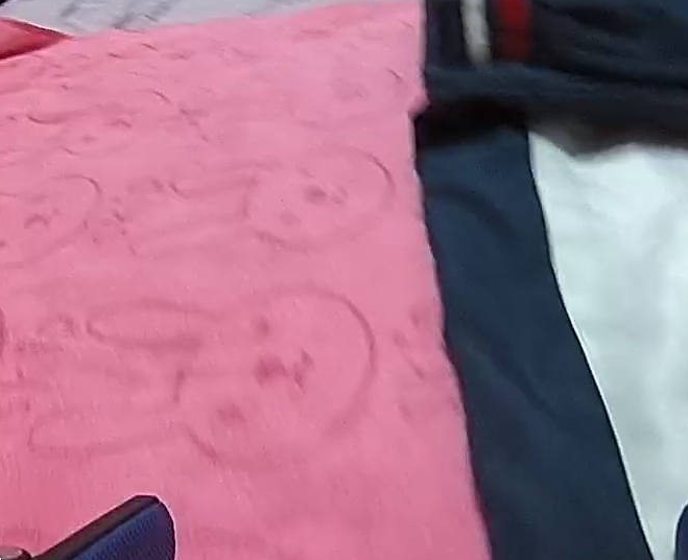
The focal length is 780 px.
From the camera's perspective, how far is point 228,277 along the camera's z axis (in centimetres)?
27.1

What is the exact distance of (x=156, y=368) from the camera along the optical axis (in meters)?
0.236

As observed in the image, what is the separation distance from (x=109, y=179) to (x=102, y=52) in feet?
0.697

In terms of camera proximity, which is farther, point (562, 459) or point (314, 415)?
point (314, 415)

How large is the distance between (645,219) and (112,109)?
0.304m

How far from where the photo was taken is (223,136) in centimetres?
37.3

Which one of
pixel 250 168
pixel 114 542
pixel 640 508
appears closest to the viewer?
pixel 114 542

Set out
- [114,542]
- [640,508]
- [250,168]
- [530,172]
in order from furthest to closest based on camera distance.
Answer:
[250,168], [530,172], [640,508], [114,542]

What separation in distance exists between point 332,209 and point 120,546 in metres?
0.198

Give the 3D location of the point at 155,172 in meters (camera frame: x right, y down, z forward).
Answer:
(-0.088, -0.049, 0.351)

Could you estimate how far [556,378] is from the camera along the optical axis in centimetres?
19.0

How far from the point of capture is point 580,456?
164 millimetres

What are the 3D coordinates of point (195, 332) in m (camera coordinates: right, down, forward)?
(-0.048, 0.017, 0.248)

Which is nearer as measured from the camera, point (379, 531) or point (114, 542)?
point (114, 542)

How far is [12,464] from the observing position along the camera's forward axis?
8.13 inches

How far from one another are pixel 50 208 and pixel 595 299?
24.1cm

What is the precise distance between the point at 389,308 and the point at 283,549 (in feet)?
0.310

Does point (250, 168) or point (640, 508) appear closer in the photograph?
point (640, 508)

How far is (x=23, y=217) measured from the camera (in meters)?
0.332

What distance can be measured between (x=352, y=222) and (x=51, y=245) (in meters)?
0.126

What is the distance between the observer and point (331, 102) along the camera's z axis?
390 millimetres

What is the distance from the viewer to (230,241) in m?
0.290

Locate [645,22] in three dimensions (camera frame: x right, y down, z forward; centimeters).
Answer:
(13.4, -11.9, 32.3)
